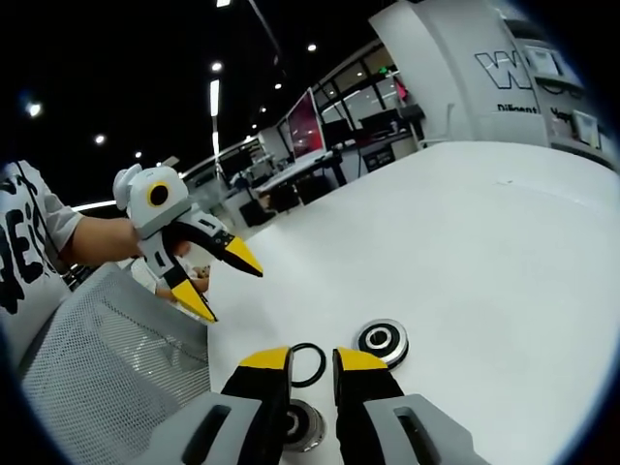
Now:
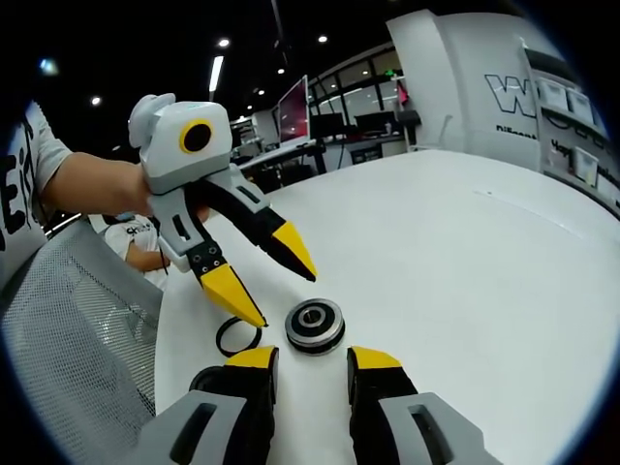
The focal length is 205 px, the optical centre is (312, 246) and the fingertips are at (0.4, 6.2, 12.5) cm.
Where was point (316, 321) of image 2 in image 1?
[382, 342]
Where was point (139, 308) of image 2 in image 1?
[174, 339]
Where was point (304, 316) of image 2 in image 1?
[371, 337]
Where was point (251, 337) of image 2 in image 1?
[317, 363]
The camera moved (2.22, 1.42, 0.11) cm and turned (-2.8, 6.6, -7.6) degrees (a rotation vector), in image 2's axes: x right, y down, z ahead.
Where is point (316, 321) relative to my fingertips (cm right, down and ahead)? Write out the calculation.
In image 1: (382, 342)
Lens distortion: too large to triangulate
Depth by eye: about 13.4 cm
Right of the camera: about 0.3 cm
Down from the camera: about 5.1 cm
Offset = (right, down, depth) - fingertips = (0.3, 5.1, 13.4) - (0.4, 6.2, 12.5) = (-0.1, -1.1, 0.9) cm
Between the fingers? maybe
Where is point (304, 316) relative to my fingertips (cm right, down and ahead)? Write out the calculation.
In image 1: (371, 337)
Lens distortion: too large to triangulate
Depth by eye: about 13.9 cm
Right of the camera: about -0.5 cm
Down from the camera: about 4.9 cm
Offset = (right, down, depth) - fingertips = (-0.5, 4.9, 13.9) - (0.4, 6.2, 12.5) = (-0.9, -1.3, 1.4) cm
Between the fingers? maybe
